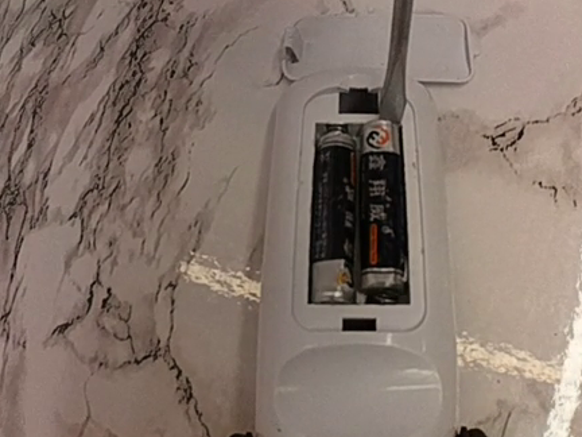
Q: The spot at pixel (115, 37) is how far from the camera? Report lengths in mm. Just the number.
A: 169
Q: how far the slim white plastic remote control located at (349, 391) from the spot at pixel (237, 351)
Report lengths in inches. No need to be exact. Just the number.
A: 2
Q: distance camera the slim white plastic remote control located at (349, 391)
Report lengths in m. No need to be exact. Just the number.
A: 0.08
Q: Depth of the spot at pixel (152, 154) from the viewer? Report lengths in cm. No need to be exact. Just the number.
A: 15
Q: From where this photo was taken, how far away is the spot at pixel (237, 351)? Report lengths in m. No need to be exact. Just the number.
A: 0.12
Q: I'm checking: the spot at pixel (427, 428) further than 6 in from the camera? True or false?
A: false
